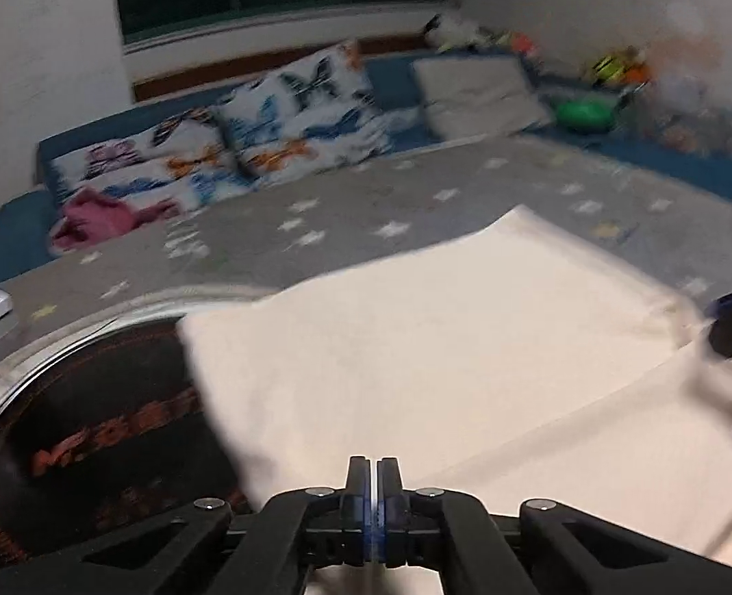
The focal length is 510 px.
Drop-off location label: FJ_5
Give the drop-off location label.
FJ_5
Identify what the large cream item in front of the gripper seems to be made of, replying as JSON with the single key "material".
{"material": "fabric"}
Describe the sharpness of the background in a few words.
Soft and blurry
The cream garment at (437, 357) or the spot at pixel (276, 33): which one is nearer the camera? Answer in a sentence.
In the depth comparison of the cream garment at (437, 357) and the spot at pixel (276, 33), the closer one is the cream garment at (437, 357).
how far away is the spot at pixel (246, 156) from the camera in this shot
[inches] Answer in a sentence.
The photo places the spot at pixel (246, 156) at a depth of 69.9 inches.
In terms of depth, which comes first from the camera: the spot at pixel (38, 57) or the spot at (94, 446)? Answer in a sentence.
Comparing the spot at pixel (38, 57) and the spot at (94, 446), the smaller distance from the camera belongs to the spot at (94, 446).
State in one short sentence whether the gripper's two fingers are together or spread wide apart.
The gripper's fingers are nearly together, with only a narrow gap between them.
